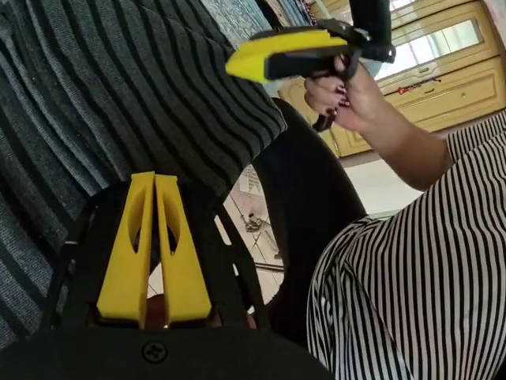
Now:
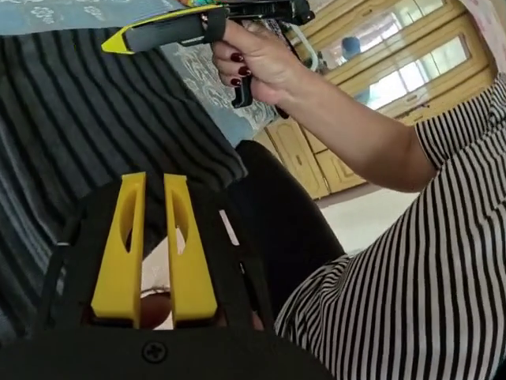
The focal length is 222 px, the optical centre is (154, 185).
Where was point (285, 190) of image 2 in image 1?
[311, 146]
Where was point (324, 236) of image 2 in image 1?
[349, 195]
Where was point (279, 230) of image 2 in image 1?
[306, 185]
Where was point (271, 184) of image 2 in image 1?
[298, 140]
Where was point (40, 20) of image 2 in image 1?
out of view
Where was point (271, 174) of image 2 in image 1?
[297, 130]
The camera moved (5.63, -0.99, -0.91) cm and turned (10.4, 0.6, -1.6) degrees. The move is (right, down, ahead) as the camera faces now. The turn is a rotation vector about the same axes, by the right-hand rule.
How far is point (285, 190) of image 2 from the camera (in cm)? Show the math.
In image 1: (311, 146)
Lens distortion: too large to triangulate
Depth by eye ≈ 42.0 cm
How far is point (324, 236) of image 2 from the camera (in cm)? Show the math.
In image 1: (349, 195)
Lens distortion: too large to triangulate
Depth by eye ≈ 35.0 cm
